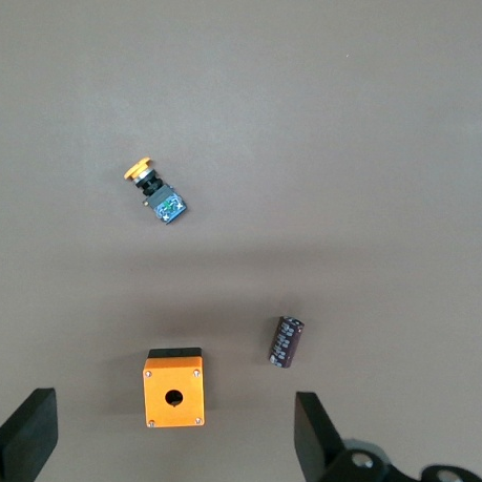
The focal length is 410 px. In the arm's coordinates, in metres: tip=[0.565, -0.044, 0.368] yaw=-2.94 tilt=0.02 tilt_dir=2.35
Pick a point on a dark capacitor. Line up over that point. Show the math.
Dark capacitor: pixel (287, 340)
Going straight down, the gripper lands at: (192, 262)
Gap right in the picture ≈ 0.122 m
Gap up in the picture ≈ -0.102 m
Picture right, in the arm's axes = (cos(yaw), sin(yaw)) = (cos(-2.94), sin(-2.94)) = (-0.980, -0.200)
Picture up, in the arm's axes = (-sin(yaw), cos(yaw)) = (0.200, -0.980)
Move = gap right * picture right + gap up * picture up = 0.122 * (-0.980, -0.200) + (-0.102) * (0.200, -0.980) = (-0.140, 0.076) m
New position = tip + move = (0.565, -0.044) + (-0.140, 0.076) = (0.425, 0.032) m
Length of the move = sqrt((-0.140)^2 + 0.076^2) = 0.159 m
Lined up before the move (within 0.02 m)? 0.159 >= 0.02, so no
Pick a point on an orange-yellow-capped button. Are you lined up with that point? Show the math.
Orange-yellow-capped button: pixel (153, 191)
Going straight down, the gripper lands at: (192, 262)
Gap right in the picture ≈ -0.044 m
Gap up in the picture ≈ 0.091 m
Picture right, in the arm's axes = (cos(yaw), sin(yaw)) = (cos(-2.94), sin(-2.94)) = (-0.980, -0.200)
Picture up, in the arm's axes = (-sin(yaw), cos(yaw)) = (0.200, -0.980)
Move = gap right * picture right + gap up * picture up = -0.044 * (-0.980, -0.200) + 0.091 * (0.200, -0.980) = (0.061, -0.080) m
New position = tip + move = (0.565, -0.044) + (0.061, -0.080) = (0.626, -0.124) m
Length of the move = sqrt(0.061^2 + (-0.080)^2) = 0.101 m
Lined up (within 0.02 m)? 0.101 >= 0.02, so no
